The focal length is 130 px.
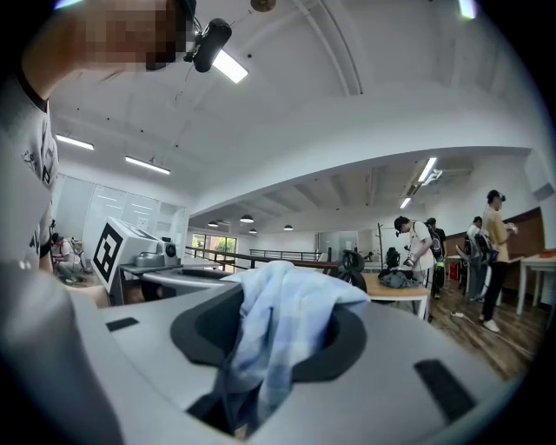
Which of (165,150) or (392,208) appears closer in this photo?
(165,150)

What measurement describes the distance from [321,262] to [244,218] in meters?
3.647

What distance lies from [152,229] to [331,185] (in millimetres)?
6159

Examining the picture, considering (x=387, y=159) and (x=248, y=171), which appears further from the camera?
(x=248, y=171)

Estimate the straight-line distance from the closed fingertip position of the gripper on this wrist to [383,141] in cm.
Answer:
189.4

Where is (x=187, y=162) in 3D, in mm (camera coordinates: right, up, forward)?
(-2651, 1888, 3525)

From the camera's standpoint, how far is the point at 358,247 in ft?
17.767

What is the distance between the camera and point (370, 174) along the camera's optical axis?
3161mm

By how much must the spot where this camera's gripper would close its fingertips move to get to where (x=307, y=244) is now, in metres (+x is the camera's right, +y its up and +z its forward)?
(1.717, -1.042, 5.992)

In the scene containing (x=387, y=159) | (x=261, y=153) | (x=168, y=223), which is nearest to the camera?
(x=387, y=159)

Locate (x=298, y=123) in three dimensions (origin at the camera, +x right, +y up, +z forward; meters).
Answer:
(0.472, 1.705, 1.950)

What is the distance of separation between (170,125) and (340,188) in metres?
5.606

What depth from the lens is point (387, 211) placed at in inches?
182.53

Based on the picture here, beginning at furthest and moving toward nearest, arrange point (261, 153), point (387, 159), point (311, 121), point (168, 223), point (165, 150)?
point (168, 223) → point (165, 150) → point (261, 153) → point (311, 121) → point (387, 159)

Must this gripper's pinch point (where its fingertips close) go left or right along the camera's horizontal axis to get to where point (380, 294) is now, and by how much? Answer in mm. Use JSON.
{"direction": "right", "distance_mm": 970}

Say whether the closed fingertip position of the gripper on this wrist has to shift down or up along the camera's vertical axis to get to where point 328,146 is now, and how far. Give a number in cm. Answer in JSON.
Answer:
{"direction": "up", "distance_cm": 106.4}

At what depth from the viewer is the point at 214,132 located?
2567 millimetres

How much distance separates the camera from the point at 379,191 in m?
4.179

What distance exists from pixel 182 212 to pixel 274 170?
3.848m

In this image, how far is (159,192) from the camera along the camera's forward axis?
3366 millimetres

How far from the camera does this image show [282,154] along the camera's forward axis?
2.038 meters

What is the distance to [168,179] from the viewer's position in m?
3.564

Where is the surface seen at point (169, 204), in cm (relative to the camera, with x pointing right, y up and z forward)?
(-331.6, 56.2, 365.7)

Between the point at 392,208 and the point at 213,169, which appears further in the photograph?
the point at 392,208

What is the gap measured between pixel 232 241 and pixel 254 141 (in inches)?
207.72

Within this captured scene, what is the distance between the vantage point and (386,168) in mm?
2890

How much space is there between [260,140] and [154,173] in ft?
11.674
